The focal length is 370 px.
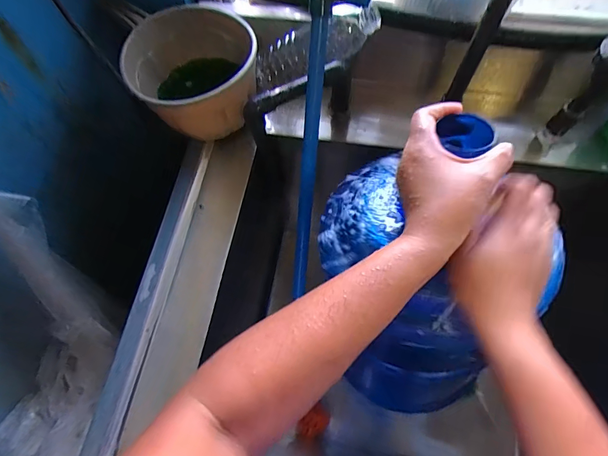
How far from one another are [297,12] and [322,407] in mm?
645

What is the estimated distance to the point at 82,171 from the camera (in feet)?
1.952

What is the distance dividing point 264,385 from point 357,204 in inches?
8.58

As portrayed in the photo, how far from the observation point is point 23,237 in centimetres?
44.1

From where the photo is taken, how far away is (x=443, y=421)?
70.8 cm

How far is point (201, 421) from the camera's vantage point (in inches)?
9.57

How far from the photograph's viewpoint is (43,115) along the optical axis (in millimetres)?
507

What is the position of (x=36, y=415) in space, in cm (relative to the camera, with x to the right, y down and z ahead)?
(-37.3, 26.1, 51.7)

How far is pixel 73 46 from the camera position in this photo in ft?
1.677

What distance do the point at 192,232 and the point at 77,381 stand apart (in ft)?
0.901

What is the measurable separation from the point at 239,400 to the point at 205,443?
3.2 centimetres

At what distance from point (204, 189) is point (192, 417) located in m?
0.336

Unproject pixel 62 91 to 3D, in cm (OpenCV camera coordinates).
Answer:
(-34.1, -19.2, 51.9)

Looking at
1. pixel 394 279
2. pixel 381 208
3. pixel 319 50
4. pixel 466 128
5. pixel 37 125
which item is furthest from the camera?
pixel 37 125

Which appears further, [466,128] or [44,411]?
[44,411]

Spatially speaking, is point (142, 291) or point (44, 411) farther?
point (44, 411)

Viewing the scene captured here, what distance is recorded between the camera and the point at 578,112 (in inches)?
18.62

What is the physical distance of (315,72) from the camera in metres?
0.449

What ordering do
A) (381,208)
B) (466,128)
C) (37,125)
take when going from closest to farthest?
(466,128)
(381,208)
(37,125)

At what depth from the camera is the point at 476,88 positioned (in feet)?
2.097

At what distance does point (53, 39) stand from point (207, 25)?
0.200 meters

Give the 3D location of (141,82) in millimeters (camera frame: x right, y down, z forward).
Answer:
(-220, -198, 501)

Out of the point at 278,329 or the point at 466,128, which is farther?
the point at 466,128
